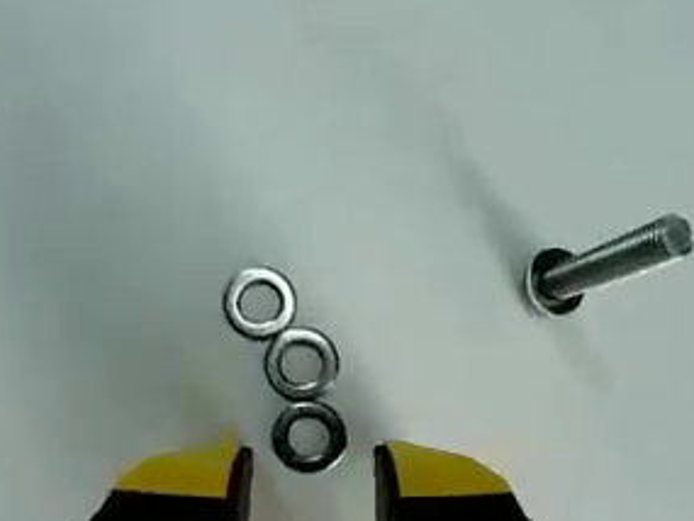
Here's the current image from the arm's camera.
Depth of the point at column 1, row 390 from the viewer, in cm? It's roughly 12.4 cm from the lens.
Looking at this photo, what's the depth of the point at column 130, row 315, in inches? The point at column 130, row 315 sits about 5.2 in away.
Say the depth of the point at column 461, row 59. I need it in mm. The camera is 159 mm from the point at column 461, row 59.
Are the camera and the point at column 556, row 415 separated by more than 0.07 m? Yes.
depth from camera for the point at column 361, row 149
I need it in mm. Roughly 149 mm from the viewpoint.
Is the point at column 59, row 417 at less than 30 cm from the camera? Yes.
